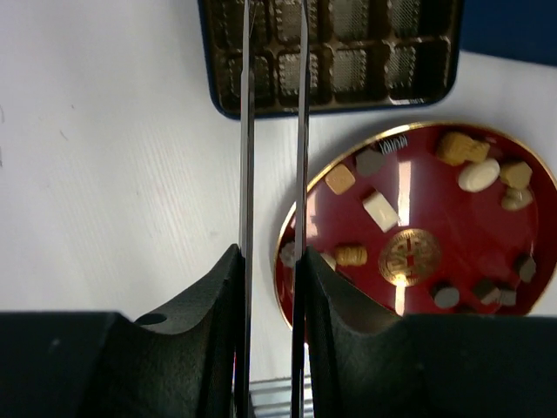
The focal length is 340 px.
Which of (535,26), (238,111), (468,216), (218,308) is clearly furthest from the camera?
(468,216)

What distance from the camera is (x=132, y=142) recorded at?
1.035ft

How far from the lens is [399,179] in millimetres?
336

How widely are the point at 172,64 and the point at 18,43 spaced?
126 millimetres

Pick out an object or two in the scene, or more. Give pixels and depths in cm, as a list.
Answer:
- white table (104, 174): 32.6 cm

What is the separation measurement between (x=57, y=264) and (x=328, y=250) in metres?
0.29

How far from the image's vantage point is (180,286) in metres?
0.38

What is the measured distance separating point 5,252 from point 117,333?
421 mm

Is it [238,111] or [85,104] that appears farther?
[85,104]

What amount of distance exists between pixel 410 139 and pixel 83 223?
334 millimetres

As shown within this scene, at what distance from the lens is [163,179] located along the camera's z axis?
33.1 centimetres

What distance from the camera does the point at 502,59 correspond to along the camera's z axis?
30.0 cm

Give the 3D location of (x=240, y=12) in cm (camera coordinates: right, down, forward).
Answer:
(-3.1, -15.6, 26.7)

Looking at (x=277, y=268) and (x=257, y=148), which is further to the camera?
(x=277, y=268)

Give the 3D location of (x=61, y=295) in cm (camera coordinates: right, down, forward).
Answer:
(-24.4, 9.5, 37.9)

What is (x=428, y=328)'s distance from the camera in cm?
3.4

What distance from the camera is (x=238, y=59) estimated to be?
259 millimetres

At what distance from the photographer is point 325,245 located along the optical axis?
361 mm
